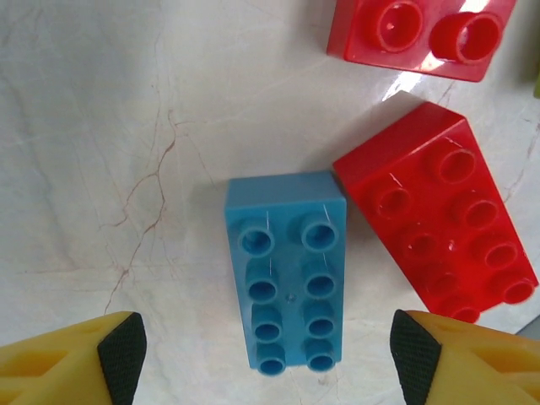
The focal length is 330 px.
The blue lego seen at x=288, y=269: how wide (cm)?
3.1 cm
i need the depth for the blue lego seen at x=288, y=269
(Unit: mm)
93 mm
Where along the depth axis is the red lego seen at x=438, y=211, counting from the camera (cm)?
8.5 cm
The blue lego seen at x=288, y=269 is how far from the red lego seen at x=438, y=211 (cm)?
4.3 cm
